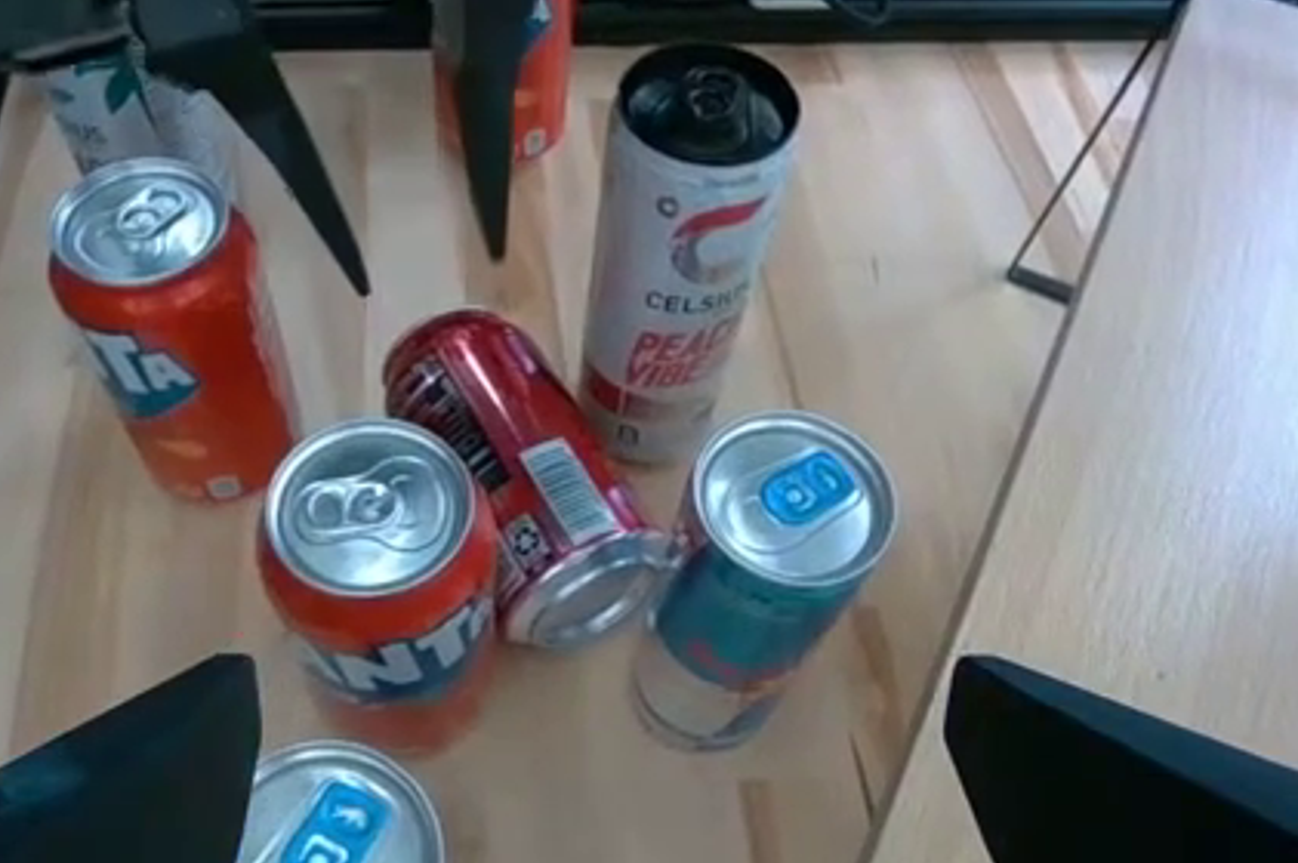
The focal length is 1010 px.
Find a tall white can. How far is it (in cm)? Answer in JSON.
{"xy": [685, 232], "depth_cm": 30.1}
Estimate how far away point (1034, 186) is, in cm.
51.0
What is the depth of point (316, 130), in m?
0.51
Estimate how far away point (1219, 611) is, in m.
0.23
